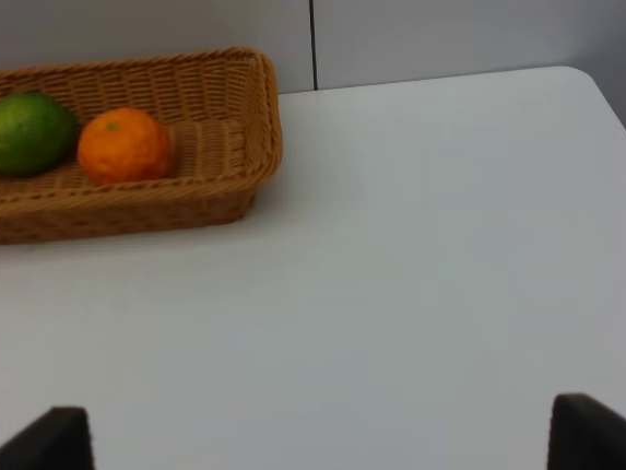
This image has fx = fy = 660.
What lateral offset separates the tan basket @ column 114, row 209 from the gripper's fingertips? My estimate is 5.5 inches left.
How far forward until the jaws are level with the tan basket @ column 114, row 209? 14.5 inches ahead.
